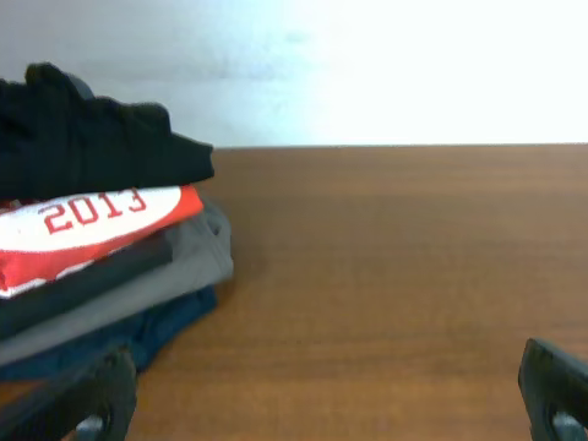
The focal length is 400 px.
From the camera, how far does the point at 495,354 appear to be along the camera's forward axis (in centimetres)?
32.9

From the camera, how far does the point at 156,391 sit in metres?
0.332

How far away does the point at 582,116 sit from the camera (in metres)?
0.595

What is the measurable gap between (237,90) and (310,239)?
0.285 m

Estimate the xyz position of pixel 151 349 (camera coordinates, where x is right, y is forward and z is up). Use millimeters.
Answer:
(-120, 348, -110)

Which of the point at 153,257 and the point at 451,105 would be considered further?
the point at 451,105

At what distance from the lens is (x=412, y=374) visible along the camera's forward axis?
1.060 feet

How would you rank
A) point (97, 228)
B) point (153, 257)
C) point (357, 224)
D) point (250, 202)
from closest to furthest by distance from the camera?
point (97, 228), point (153, 257), point (357, 224), point (250, 202)

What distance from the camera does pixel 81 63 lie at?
0.618m

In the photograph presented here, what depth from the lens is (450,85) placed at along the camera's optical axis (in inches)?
22.98

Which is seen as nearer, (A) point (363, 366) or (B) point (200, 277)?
(A) point (363, 366)

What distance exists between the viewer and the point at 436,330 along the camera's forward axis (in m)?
0.355

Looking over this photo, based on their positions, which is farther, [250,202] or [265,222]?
[250,202]

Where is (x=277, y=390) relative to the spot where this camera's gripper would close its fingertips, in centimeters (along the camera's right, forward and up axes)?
(-2.1, 22.8, -10.3)

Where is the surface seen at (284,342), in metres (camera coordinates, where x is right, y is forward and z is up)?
(-0.008, 0.359, -0.109)

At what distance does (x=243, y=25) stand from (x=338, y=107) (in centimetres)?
17.9

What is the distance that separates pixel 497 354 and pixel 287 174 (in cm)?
37.2

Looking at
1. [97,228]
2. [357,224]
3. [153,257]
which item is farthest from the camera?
[357,224]

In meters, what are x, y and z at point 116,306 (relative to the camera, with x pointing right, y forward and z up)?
(-0.145, 0.341, -0.071)

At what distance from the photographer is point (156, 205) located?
14.10 inches

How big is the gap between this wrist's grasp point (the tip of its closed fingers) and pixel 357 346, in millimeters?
271

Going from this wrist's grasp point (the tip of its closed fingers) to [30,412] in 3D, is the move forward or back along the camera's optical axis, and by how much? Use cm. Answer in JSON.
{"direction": "back", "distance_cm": 2.7}

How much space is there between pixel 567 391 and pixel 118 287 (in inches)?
13.30

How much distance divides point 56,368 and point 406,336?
0.289 metres

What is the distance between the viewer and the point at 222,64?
0.597 metres

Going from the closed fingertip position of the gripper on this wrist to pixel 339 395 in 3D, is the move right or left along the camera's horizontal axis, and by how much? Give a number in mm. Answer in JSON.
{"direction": "right", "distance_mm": 29}

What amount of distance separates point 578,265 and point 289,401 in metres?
0.339
